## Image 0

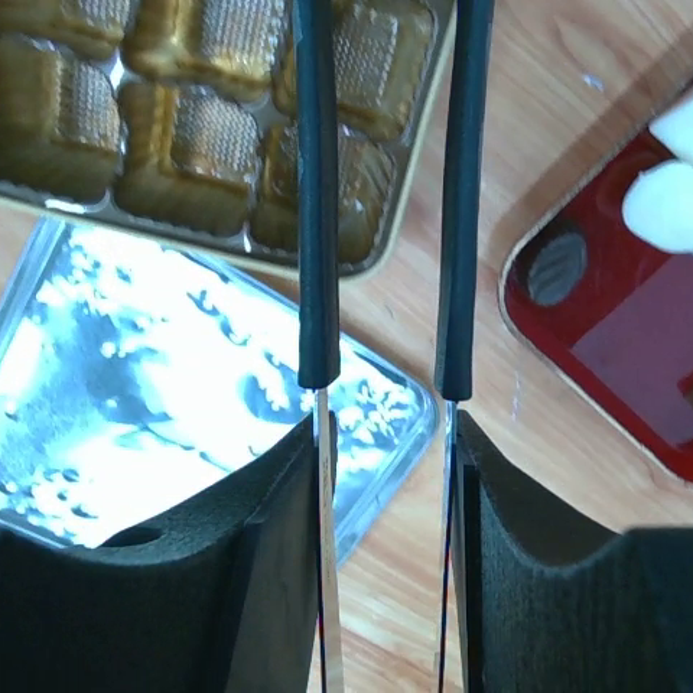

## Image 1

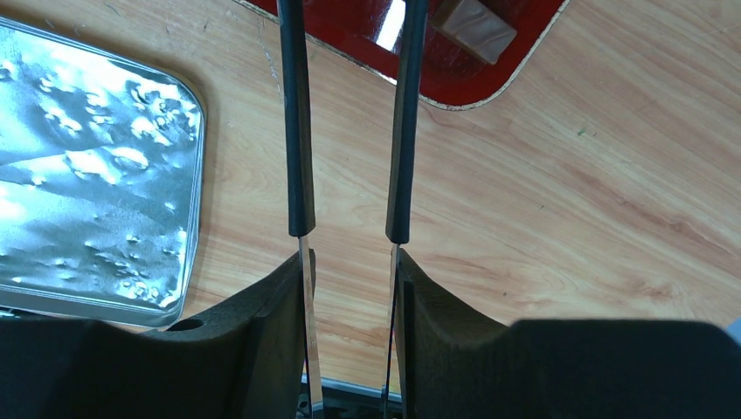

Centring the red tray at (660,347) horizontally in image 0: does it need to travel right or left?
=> left
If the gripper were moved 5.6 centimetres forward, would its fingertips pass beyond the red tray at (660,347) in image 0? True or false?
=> false
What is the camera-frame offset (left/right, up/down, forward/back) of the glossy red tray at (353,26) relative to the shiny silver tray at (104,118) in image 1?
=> right by 13.1 centimetres / up by 4.0 centimetres / back by 1.5 centimetres
